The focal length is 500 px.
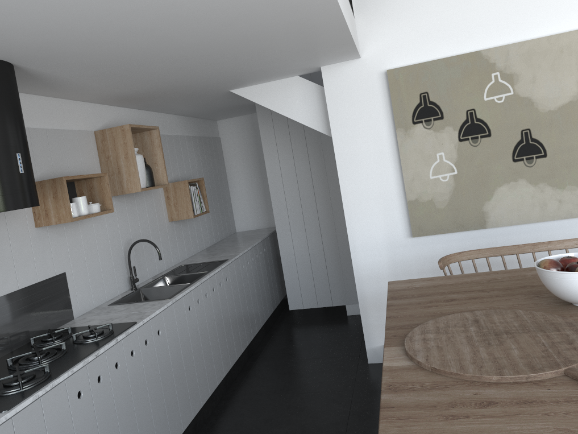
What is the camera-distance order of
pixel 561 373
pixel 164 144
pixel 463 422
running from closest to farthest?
pixel 463 422 < pixel 561 373 < pixel 164 144

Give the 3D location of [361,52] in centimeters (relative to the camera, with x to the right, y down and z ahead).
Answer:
(53, -120, 366)

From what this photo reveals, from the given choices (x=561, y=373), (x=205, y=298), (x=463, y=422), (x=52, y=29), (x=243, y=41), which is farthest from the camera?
(x=205, y=298)

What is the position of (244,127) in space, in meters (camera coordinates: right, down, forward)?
(-0.54, -1.09, 6.04)

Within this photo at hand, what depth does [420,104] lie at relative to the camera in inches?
141

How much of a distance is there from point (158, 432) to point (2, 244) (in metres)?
1.32

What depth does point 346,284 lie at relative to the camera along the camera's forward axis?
516 cm

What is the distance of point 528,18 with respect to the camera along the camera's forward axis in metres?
3.41

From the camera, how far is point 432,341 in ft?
6.00

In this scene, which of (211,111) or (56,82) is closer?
(56,82)

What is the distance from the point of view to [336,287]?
518cm

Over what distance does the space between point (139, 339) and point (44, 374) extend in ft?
2.16

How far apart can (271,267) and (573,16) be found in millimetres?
3497

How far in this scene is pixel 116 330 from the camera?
104 inches

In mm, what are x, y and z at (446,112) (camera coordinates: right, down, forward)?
(1096, -732, 3544)

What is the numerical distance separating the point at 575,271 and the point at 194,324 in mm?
2322

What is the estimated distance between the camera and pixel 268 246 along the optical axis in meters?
5.48

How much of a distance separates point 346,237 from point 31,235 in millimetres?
3076

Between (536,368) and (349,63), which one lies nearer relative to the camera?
(536,368)

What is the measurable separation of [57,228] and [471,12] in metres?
3.09

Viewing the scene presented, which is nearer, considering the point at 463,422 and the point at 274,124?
the point at 463,422

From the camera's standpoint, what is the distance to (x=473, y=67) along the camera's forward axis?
347 centimetres

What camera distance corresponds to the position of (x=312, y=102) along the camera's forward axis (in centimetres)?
394
